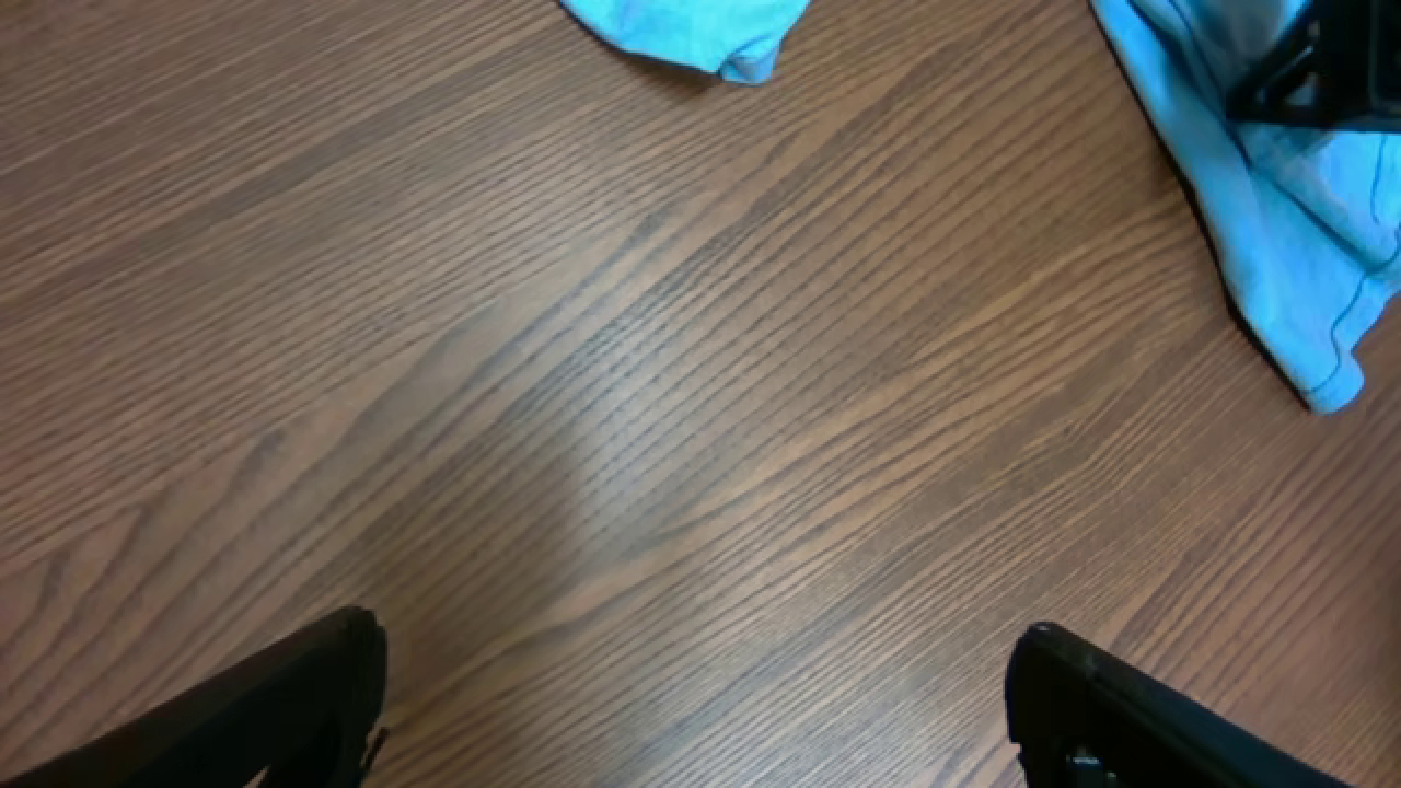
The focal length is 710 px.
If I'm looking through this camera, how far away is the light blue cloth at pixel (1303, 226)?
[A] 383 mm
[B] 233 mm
A
